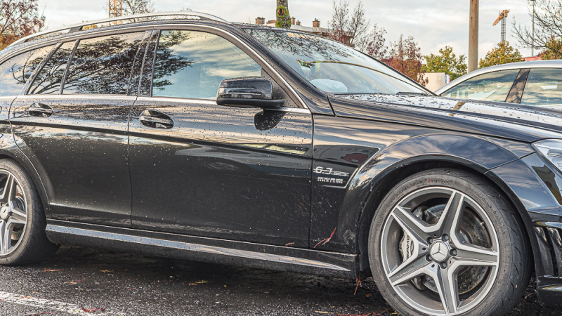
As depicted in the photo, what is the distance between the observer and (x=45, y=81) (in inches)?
195

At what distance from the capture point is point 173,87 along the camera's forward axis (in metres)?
4.23

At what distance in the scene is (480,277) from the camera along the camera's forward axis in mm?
3251

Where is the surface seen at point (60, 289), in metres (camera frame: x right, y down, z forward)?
(-1.39, 0.83, 4.30)

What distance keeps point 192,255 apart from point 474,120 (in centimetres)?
183

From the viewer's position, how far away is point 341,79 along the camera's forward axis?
13.3 ft

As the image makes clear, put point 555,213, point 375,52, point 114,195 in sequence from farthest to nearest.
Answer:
point 375,52 > point 114,195 > point 555,213

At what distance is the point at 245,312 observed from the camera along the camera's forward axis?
3.71 m

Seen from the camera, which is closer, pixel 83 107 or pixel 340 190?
pixel 340 190

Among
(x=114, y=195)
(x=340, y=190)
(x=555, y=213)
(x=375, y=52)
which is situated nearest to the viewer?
(x=555, y=213)

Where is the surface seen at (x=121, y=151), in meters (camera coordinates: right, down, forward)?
(-1.01, -0.04, 4.29)

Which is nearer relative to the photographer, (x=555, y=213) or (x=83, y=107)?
(x=555, y=213)

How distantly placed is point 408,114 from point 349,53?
4.33 feet

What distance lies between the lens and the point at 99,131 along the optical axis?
4408 millimetres

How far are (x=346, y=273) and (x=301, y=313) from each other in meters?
0.37

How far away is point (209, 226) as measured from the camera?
3.94m

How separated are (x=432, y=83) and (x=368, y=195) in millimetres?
24034

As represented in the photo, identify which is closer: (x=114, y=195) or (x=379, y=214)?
(x=379, y=214)

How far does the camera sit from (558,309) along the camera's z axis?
12.0 ft

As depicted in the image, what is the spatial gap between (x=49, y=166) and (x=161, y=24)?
4.09ft

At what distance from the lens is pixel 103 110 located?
4.44 m

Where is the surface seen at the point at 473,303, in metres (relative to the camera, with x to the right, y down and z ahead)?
(0.93, 0.70, 3.17)

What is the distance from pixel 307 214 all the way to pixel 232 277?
3.90ft
